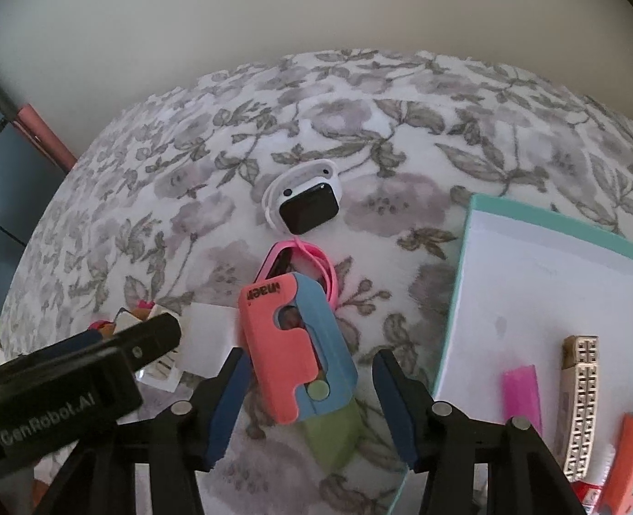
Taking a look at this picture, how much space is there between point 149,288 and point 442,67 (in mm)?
387

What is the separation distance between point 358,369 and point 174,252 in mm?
172

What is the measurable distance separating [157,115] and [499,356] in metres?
0.573

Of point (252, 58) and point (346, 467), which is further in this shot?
point (252, 58)

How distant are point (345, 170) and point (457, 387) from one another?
16.5 centimetres

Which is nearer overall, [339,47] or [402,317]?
[402,317]

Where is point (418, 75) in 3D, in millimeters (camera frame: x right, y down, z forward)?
(115, -208, 255)

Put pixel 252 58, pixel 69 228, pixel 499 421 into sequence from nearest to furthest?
pixel 499 421
pixel 69 228
pixel 252 58

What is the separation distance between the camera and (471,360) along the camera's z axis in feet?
0.400

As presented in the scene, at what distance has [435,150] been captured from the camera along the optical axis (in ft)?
0.638

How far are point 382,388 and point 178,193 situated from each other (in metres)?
0.248

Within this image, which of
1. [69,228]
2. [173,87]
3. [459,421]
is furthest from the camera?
[173,87]

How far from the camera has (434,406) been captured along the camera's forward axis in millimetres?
69

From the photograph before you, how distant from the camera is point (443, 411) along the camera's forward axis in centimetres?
6.7

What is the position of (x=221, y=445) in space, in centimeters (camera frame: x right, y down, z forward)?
(-2.7, 5.2, 6.3)

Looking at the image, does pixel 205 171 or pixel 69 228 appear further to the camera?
pixel 69 228

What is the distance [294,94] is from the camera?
29.0 centimetres

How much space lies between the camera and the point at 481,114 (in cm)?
18.6

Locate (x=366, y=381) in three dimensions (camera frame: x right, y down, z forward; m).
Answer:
(0.026, 0.064, 0.135)

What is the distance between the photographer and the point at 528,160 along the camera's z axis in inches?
6.65

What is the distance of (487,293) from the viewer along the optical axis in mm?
135

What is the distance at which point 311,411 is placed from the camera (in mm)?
115

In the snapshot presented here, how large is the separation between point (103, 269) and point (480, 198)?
1.100 feet
